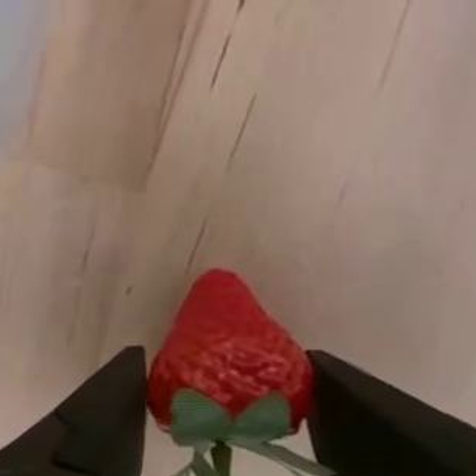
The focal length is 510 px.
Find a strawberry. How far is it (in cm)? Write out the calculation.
Location: (231, 375)
Edges: (172, 438), (311, 391)
Size in the image = √((311 - 172)² + (438 - 391)²) = 147 px
Actual size ≈ 2.7 cm
Distance = focal length × actual size / size in the image = 510 × 2.7 / 147 = 9.4 cm
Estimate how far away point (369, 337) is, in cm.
11.9
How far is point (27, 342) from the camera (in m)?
0.12
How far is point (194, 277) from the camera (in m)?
0.12
